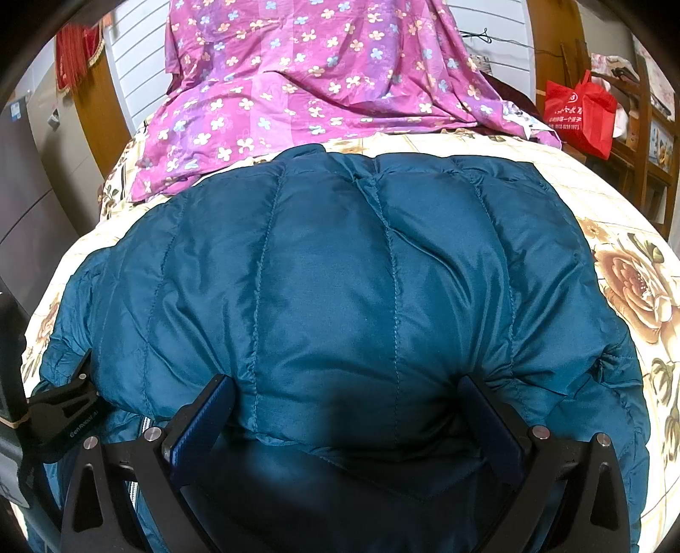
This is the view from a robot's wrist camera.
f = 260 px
Estimate the distance that separates point 197,358 and point 118,255. Answer in m. Leave out the unit. 0.124
what is distance of point 301,346 to the camera
Answer in m. Leave out the unit. 0.100
what is distance of point 484,464 to the camera
Answer in m. Leave out the unit. 0.078
Let me check the distance from point 269,85 to point 477,392. Answer in m. Leave out the unit. 0.830
Please determine whether point 477,392 is closer to the camera than point 165,159. Yep
